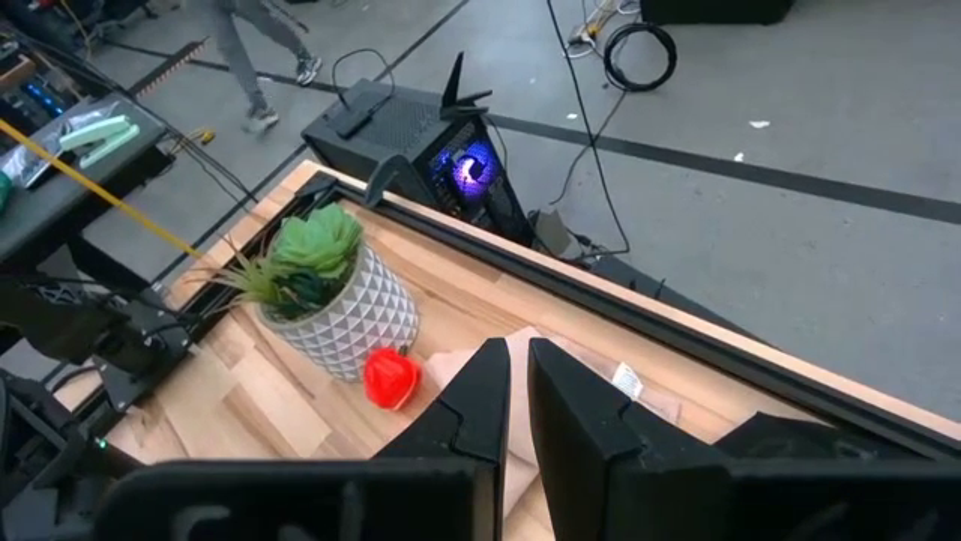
1. Sideways adjustment for the potted plant?
left: 148 mm
2. Along the direction of approach, how far does the potted plant lie ahead of the tips?
335 mm
